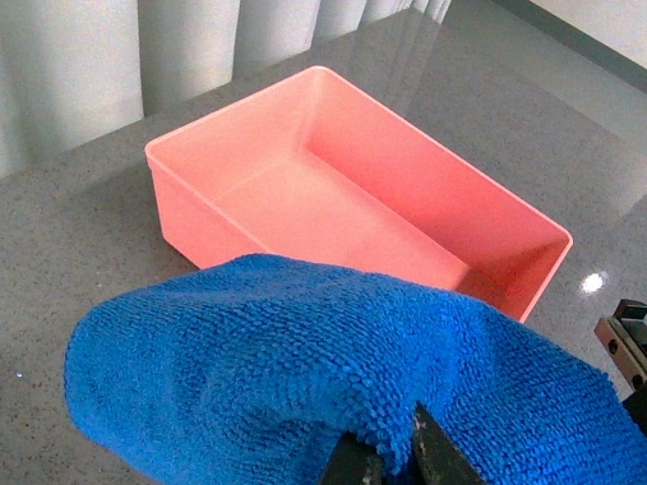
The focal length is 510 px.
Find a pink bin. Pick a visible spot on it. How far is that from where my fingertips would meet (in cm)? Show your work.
Where the fingertips would meet: at (381, 421), depth ≈ 10.2 cm
Pink bin: at (235, 203), depth ≈ 54.1 cm
Ahead = object depth − fingertip depth = 54.1 − 10.2 = 43.9 cm
Right of the fingertips ≈ -11.6 cm
Down from the fingertips ≈ -13.8 cm
Straight-line distance = √(ahead² + right² + down²) = √(43.9² + (-11.6)² + (-13.8)²) = 47.5 cm
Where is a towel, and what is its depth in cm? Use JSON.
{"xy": [312, 346], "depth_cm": 9.6}
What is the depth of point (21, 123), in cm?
47.6
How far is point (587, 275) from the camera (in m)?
0.633
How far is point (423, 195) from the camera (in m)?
0.559
